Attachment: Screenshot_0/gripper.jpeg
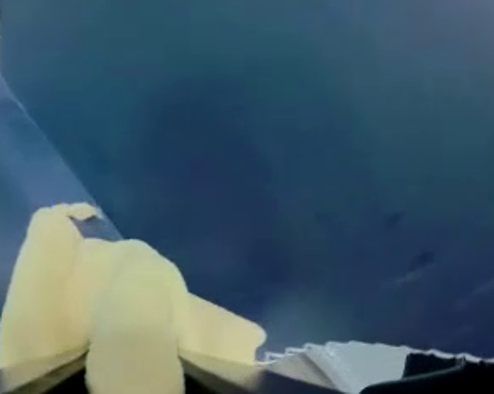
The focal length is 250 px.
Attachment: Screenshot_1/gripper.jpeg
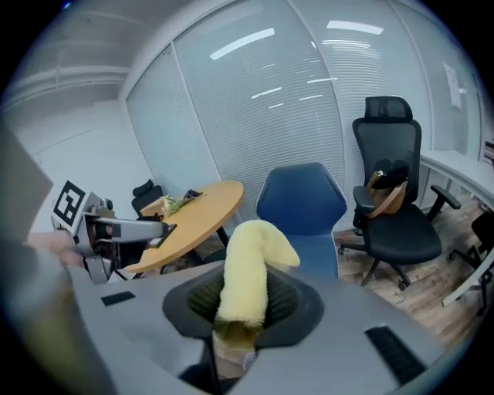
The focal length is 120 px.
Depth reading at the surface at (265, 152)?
Estimated at 85.9 centimetres.
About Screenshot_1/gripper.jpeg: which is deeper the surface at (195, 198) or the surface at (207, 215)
Probably the surface at (195, 198).
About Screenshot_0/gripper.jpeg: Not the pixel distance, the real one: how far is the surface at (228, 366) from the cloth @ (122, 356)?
Close to 4.0 centimetres.
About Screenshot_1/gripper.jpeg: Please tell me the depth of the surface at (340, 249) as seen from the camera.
It's roughly 78.8 centimetres from the lens.
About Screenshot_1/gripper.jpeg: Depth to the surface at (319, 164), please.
48.4 centimetres.
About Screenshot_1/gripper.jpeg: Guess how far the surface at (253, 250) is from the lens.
9.2 centimetres, roughly.
